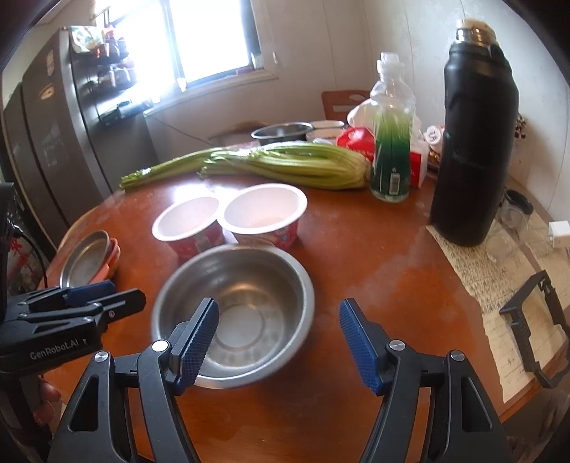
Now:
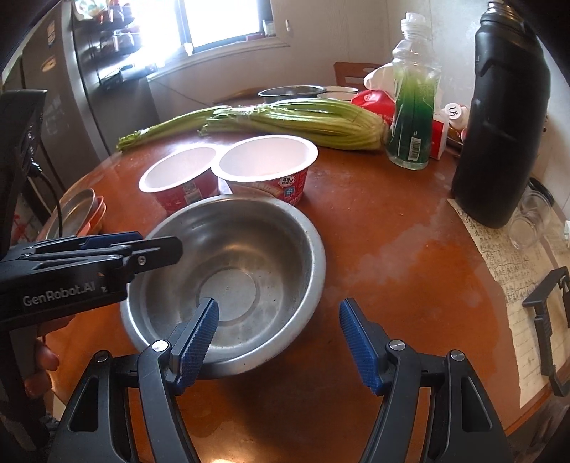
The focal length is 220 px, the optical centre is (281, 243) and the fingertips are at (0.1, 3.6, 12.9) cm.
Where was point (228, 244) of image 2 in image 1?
[236, 285]
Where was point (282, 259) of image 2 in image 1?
[281, 295]
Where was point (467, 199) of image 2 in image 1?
[444, 225]
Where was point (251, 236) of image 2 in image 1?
[254, 278]
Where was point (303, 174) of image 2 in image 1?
[295, 222]
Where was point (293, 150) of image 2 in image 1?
[286, 200]
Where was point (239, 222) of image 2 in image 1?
[244, 267]
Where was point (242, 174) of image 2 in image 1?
[244, 225]
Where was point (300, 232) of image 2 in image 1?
[294, 274]
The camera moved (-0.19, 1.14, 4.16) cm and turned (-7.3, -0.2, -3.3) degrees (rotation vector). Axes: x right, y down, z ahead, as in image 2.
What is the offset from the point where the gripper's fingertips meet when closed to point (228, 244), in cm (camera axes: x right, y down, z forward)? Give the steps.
Match in image 1: (236, 285)
Lens distortion: too large to triangulate
Depth by eye ≈ 18.6 cm
Right of the camera = (x − centre x) × depth / focal length = (228 − 281) × 18.6 / 220 = -4.5 cm
Down from the camera = (y − centre y) × depth / focal length = (244 − 243) × 18.6 / 220 = 0.1 cm
From the fingertips = (right, down, depth) − fingertips = (-4.5, 0.1, 18.6) − (0.1, 3.6, 12.9) = (-4.6, -3.5, 5.7) cm
If I closed now, would that point be between the fingertips? no
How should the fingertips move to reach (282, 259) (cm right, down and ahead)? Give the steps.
Match in image 1: (281, 295)
Lens distortion: small
Corrected for the turn = (281, 295) rotated by (7.3, 0.2, 3.3) degrees = (280, 266)
Parallax in y = 266 − 259 = 7 px, too small to triangulate
Depth by eye ≈ 16.7 cm
Right of the camera = (x − centre x) × depth / focal length = (282 − 281) × 16.7 / 220 = 0.1 cm
Down from the camera = (y − centre y) × depth / focal length = (259 − 243) × 16.7 / 220 = 1.2 cm
From the fingertips = (right, down, depth) − fingertips = (0.1, 1.2, 16.7) − (0.1, 3.6, 12.9) = (0.0, -2.4, 3.8) cm
If I closed now, would that point be between the fingertips? no
